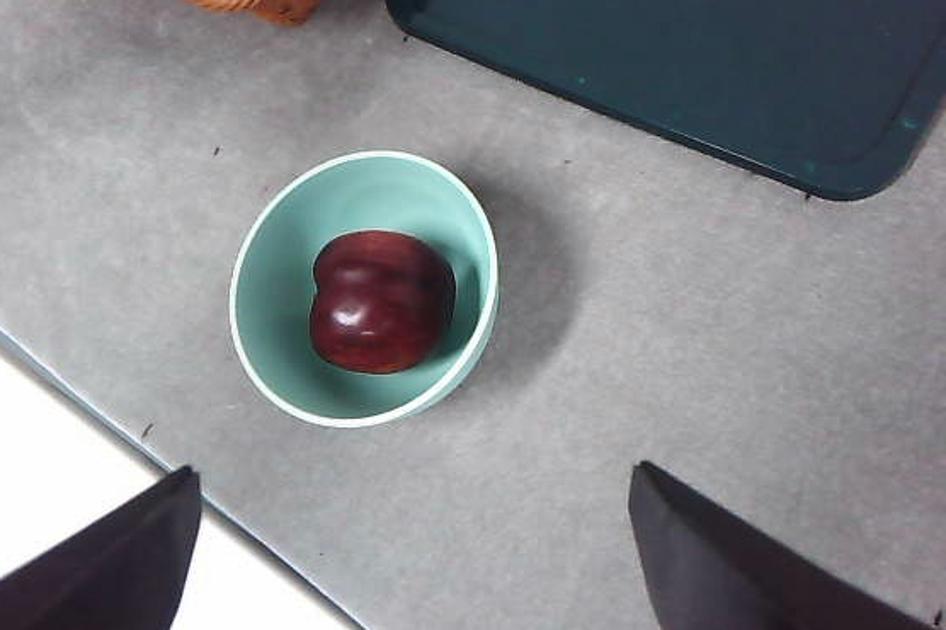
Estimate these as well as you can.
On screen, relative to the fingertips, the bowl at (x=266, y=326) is higher.
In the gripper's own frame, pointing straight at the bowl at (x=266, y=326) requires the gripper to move down.
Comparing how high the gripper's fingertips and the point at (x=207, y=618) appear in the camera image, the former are higher.
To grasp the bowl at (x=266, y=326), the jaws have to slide left.
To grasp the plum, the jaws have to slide left.
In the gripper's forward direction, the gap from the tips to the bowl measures 22 cm.
